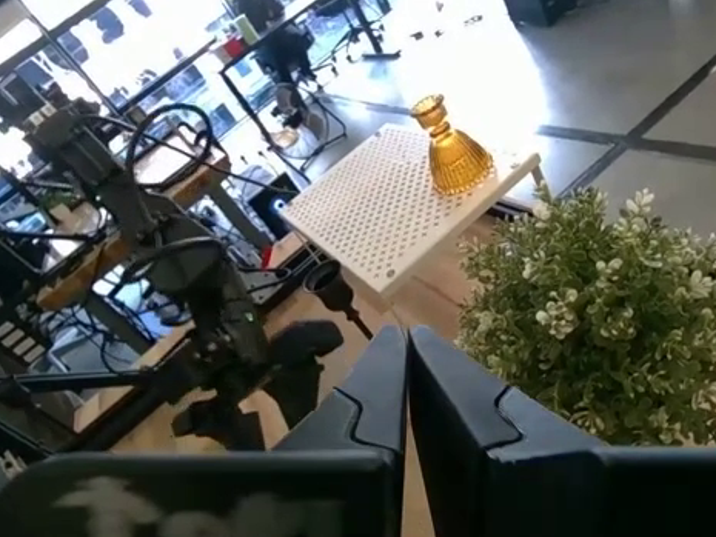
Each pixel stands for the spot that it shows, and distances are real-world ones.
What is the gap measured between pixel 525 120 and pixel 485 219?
2.103 m

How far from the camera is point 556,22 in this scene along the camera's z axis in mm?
3231

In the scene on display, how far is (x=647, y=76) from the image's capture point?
2.272 m

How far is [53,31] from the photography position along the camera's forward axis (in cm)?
348.3

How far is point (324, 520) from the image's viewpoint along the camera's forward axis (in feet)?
0.113

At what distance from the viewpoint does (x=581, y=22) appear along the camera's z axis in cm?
304.1

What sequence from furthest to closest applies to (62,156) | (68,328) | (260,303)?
(68,328), (260,303), (62,156)

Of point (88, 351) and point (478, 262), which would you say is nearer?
point (478, 262)

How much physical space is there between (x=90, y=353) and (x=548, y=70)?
2776 mm

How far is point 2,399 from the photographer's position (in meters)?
0.693

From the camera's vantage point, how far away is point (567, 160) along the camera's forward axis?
7.012 feet

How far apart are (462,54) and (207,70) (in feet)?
6.213

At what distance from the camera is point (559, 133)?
2317 mm

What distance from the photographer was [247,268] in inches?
33.21

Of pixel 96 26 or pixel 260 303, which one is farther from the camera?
pixel 96 26

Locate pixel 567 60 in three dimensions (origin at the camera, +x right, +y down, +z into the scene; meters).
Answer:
(1.182, -1.173, 2.789)

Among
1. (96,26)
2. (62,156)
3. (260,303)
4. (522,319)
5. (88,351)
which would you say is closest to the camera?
(522,319)

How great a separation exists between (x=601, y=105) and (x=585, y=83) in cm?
27.5

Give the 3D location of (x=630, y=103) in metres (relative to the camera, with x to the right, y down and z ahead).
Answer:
(1.212, -0.732, 2.190)

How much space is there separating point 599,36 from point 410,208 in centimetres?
288.1

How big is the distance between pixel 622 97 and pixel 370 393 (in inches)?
102.79

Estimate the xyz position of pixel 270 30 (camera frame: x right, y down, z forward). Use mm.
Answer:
(-638, -1739, 3648)
